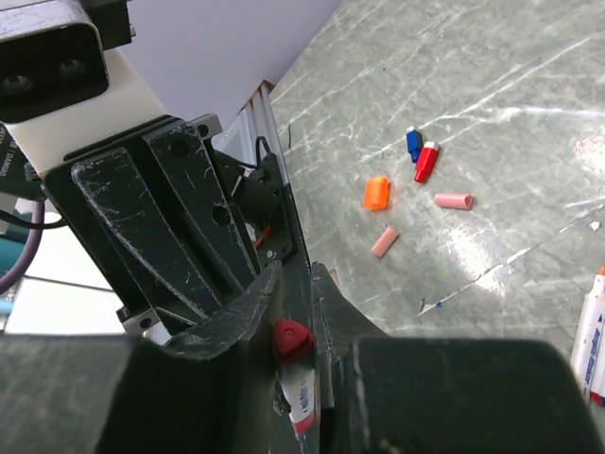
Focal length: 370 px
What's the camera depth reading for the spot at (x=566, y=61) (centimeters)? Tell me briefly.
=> Approximately 29.3 cm.
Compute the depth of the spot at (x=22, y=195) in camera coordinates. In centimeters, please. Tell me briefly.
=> About 19.7 cm from the camera.
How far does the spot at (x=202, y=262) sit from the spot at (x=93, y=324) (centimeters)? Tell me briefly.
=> Somewhere around 239.0 cm.
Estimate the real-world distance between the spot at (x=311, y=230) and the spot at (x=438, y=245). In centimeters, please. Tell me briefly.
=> The distance is about 18.2 cm.
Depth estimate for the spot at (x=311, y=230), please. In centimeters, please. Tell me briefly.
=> Roughly 47.4 cm from the viewpoint.
